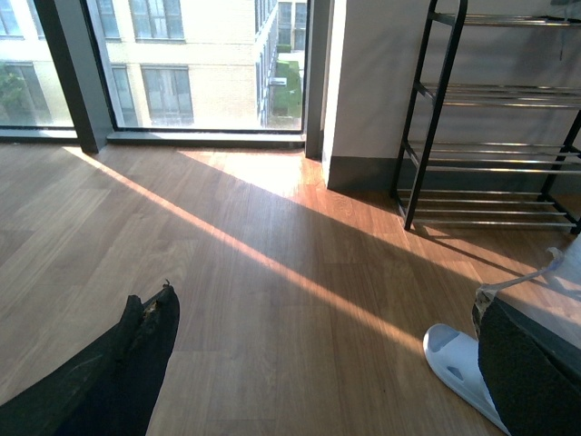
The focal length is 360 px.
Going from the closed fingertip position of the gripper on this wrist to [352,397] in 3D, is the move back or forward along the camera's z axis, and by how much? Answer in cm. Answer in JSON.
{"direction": "forward", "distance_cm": 49.2}

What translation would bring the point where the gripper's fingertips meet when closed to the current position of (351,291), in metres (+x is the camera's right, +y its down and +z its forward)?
(0.125, 0.127, 0.686)

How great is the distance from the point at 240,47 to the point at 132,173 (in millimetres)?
613

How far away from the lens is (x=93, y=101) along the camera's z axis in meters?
1.389

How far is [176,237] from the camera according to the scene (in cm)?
94.2

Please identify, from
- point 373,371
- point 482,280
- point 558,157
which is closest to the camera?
point 373,371

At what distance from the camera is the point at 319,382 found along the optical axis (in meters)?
0.614

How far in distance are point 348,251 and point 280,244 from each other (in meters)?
0.171

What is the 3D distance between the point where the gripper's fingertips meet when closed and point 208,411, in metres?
0.563

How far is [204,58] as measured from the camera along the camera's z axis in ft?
4.527

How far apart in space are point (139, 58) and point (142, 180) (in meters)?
0.528

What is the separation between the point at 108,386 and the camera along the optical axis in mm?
67

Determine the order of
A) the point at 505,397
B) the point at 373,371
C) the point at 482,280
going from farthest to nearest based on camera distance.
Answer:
the point at 482,280
the point at 373,371
the point at 505,397

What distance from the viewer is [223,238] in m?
0.940

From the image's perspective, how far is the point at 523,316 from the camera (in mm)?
87

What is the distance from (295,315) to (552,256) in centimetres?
67.9

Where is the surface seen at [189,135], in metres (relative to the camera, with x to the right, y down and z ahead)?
(-0.419, -0.361, 1.501)

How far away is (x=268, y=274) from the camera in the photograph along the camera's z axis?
828mm

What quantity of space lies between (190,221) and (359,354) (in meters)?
0.589

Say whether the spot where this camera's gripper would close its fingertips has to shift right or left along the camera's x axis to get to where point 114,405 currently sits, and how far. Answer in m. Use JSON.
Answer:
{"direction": "left", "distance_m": 0.043}

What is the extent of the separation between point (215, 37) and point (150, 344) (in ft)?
4.803

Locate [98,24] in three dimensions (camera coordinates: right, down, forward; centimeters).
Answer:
(-70.5, -73.0, 131.9)

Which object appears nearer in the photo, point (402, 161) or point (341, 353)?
point (341, 353)

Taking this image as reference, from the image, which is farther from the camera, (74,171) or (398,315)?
(74,171)

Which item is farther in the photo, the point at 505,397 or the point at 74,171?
the point at 74,171

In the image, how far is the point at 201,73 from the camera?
4.629 ft

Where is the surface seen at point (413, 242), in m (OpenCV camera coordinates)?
(0.319, 0.052, 0.935)
